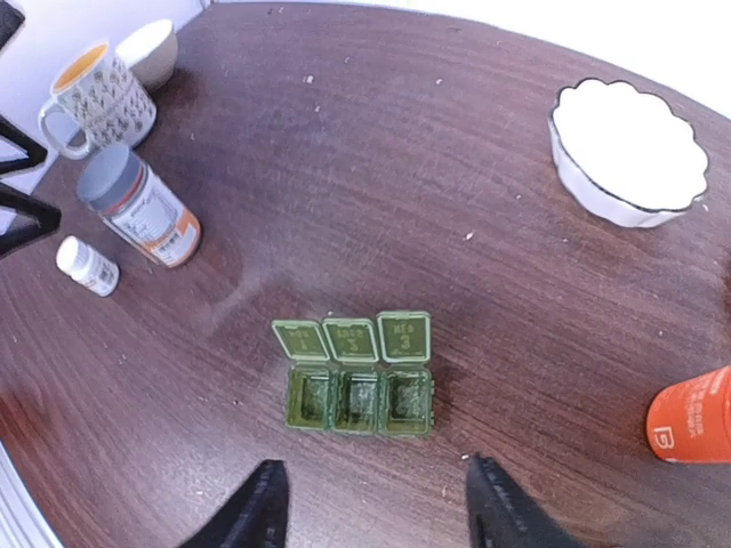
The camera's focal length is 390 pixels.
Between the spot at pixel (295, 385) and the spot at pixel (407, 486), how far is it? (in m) 0.094 m
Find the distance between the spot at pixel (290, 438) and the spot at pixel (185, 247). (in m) 0.174 m
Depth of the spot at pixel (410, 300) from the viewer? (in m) 0.261 m
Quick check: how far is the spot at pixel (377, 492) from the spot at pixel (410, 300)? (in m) 0.128 m
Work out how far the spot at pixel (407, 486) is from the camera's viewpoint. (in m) 0.210 m
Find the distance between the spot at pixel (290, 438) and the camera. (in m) 0.233 m
